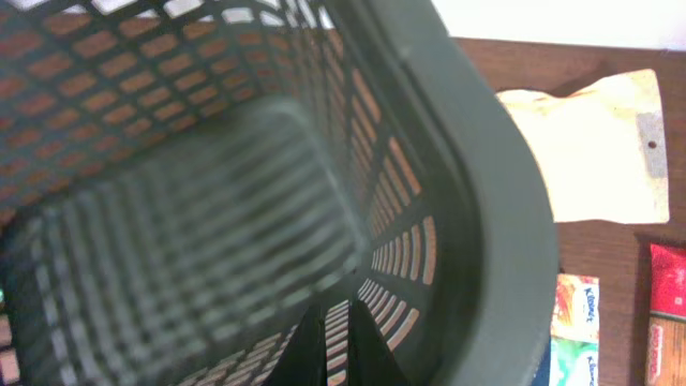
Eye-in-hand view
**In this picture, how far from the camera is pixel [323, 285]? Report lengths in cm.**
33.8 centimetres, roughly.

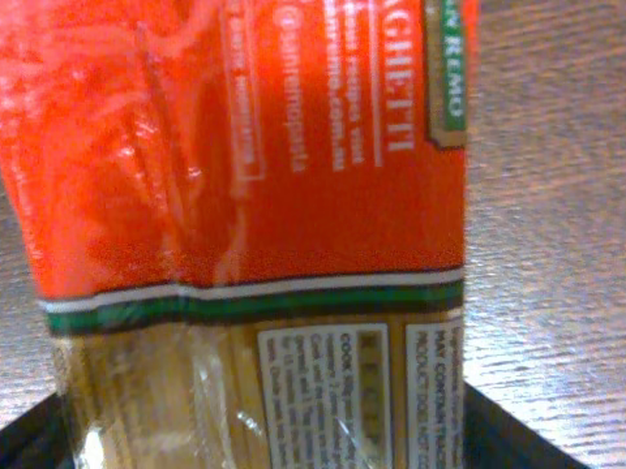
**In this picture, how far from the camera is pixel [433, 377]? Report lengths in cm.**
6.4 centimetres, roughly.

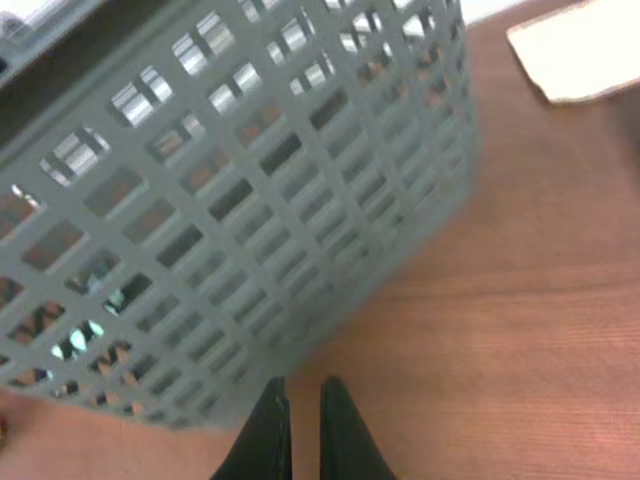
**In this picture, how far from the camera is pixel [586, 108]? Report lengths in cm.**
37.0 centimetres, roughly.

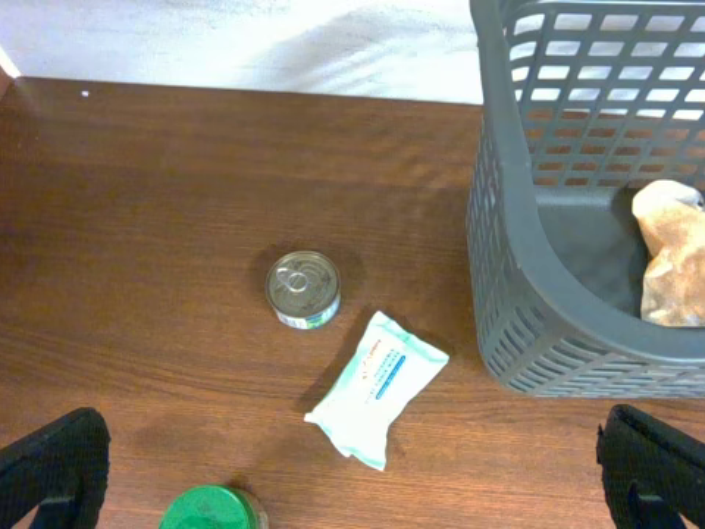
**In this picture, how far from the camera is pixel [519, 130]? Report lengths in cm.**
25.2 centimetres, roughly.

